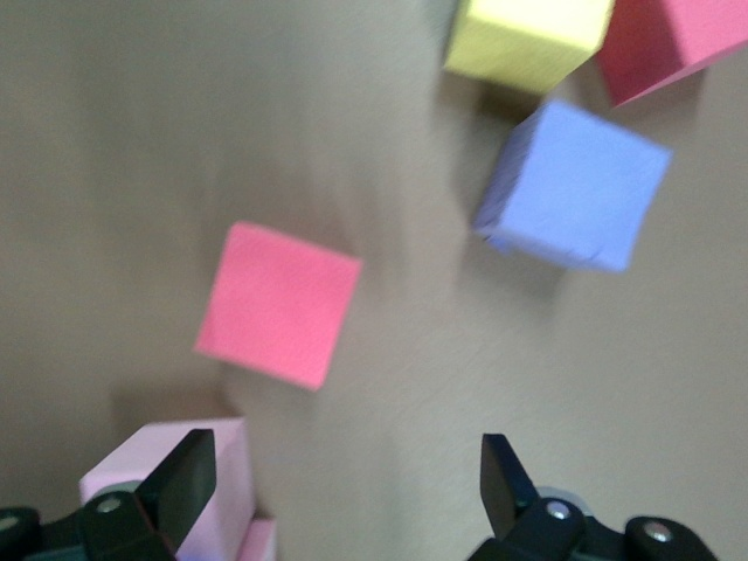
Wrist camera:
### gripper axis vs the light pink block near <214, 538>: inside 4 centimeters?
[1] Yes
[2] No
[2] No

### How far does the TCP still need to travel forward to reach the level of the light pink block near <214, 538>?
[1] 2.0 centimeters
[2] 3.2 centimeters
[2] 3.2 centimeters

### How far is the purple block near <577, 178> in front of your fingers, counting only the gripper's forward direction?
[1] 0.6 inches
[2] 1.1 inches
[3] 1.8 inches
[3] 1.8 inches

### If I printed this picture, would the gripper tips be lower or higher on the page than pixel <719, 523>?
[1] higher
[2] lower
[1] higher

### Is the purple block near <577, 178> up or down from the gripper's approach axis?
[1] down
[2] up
[2] up

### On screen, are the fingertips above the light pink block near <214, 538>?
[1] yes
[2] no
[1] yes

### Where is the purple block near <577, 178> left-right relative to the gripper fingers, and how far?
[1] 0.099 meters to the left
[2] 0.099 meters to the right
[2] 0.099 meters to the right

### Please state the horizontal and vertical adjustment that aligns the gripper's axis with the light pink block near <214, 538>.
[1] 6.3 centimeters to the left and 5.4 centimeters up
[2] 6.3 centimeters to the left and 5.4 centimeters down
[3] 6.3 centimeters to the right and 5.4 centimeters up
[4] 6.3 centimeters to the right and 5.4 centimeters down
[2] 6.3 centimeters to the left and 5.4 centimeters down

